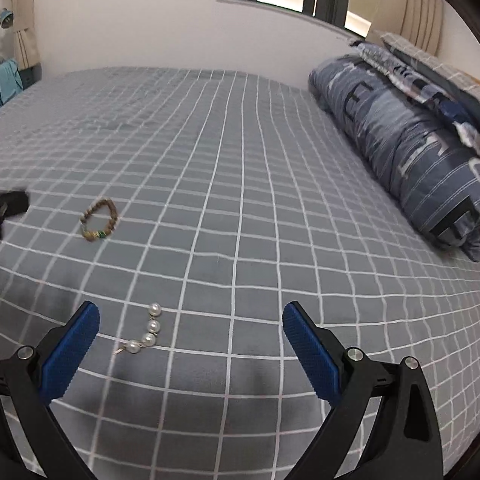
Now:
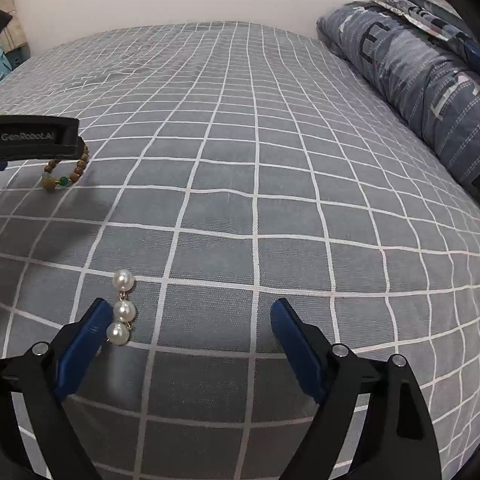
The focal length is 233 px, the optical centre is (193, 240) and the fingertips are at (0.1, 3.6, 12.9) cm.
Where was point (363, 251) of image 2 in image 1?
[306, 297]
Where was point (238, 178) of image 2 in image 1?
[225, 245]
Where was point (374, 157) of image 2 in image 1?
[332, 222]
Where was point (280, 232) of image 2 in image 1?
[250, 284]
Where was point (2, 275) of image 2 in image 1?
[56, 300]
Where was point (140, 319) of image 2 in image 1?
[164, 333]
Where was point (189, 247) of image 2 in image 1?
[192, 291]
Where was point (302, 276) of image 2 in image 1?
[261, 312]
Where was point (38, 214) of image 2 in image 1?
[82, 258]
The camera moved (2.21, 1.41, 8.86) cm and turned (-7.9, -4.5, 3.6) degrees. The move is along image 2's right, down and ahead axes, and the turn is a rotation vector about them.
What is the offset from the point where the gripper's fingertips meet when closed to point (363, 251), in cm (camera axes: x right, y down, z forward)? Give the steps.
In image 1: (306, 297)
Lens distortion: too large to triangulate
Depth ~ 13.1 cm
Right of the camera ~ 11.9 cm
Down from the camera ~ 0.7 cm
Offset = (right, down, depth) - fingertips = (11.9, 0.7, 13.1) - (0.1, 3.6, 12.9) = (11.8, -2.9, 0.2) cm
Between the fingers? no
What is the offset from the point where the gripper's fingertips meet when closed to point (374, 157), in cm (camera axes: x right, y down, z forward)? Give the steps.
In image 1: (332, 222)
Lens distortion: too large to triangulate
Depth ~ 20.2 cm
Right of the camera ~ 21.6 cm
Down from the camera ~ -10.0 cm
Offset = (right, down, depth) - fingertips = (21.6, -10.0, 20.2) - (0.1, 3.6, 12.9) = (21.5, -13.6, 7.3) cm
Between the fingers? no
